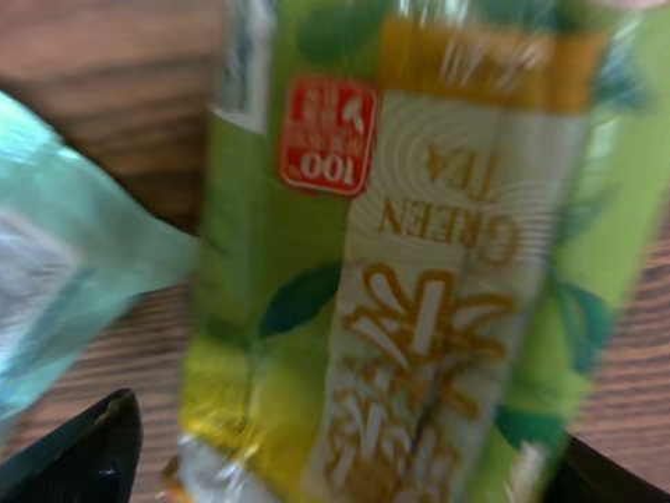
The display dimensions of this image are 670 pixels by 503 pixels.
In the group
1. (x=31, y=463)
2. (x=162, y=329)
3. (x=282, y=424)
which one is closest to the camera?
(x=31, y=463)

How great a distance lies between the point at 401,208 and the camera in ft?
0.21

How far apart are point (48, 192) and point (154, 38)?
0.04 metres

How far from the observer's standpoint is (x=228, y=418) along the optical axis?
8.6 cm

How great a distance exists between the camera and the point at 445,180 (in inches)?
2.43

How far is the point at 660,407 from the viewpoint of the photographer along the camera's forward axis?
116 mm

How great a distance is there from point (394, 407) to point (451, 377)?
1.1 cm

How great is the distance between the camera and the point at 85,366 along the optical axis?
0.356 feet

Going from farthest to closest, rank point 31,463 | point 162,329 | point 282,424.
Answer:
point 162,329 → point 282,424 → point 31,463

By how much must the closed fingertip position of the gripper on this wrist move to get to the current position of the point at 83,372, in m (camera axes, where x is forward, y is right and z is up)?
(0.014, -0.057, 0.004)

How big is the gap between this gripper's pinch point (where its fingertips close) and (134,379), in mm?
47

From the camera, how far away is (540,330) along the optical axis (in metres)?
0.06

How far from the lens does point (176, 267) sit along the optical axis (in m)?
0.10

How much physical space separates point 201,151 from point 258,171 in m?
0.03

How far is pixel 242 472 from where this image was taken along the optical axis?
87 mm

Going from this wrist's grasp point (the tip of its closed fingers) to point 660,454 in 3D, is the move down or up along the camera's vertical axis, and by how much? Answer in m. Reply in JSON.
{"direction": "down", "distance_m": 0.018}

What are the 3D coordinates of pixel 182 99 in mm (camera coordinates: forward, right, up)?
(90, -31, 31)

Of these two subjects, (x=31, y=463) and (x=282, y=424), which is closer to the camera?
(x=31, y=463)

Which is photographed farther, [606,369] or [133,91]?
[606,369]

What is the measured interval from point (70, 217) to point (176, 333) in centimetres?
3.8

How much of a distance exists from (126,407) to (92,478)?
15 mm

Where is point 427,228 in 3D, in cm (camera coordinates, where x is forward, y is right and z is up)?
(6.4, 1.3, 0.3)

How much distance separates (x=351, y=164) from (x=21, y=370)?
0.253 ft

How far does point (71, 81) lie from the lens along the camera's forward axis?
0.09 m

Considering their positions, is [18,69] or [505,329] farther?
[18,69]

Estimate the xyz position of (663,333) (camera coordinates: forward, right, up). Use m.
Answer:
(0.110, 0.077, -0.019)

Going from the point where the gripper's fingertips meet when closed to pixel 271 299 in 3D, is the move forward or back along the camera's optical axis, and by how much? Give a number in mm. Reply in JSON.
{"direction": "back", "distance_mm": 20}
